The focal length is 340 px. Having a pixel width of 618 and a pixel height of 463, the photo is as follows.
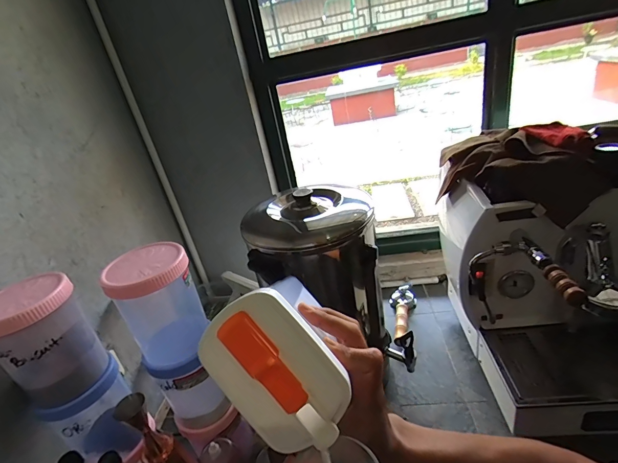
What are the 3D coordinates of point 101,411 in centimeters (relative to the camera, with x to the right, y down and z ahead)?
(-42.3, 36.7, 69.5)

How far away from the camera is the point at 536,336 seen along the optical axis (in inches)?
27.60

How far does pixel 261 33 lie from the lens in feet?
2.979

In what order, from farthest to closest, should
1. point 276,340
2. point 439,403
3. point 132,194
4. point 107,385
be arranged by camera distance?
1. point 132,194
2. point 439,403
3. point 107,385
4. point 276,340

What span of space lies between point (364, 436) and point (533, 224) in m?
0.523

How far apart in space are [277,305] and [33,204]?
606mm

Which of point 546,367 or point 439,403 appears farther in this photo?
point 439,403

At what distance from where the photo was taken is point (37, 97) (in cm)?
65.8

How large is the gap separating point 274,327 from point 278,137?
845mm

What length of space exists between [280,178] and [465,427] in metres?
0.805

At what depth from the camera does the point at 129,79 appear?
940 mm

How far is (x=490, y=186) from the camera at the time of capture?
2.219ft

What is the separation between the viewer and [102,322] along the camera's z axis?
75.2 centimetres

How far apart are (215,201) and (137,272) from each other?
0.578 meters

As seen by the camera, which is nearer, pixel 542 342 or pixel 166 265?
pixel 166 265

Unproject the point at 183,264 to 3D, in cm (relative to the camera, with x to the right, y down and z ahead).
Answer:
(-20.4, 5.4, 55.5)

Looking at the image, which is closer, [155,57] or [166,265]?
[166,265]

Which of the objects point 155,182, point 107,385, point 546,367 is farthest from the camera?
point 155,182

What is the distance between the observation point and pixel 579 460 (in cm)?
39.6

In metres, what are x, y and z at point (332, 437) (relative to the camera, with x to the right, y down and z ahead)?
(0.018, 0.158, 0.261)

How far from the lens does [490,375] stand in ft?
2.396

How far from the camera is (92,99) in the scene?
0.797 m

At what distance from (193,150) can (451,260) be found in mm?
803
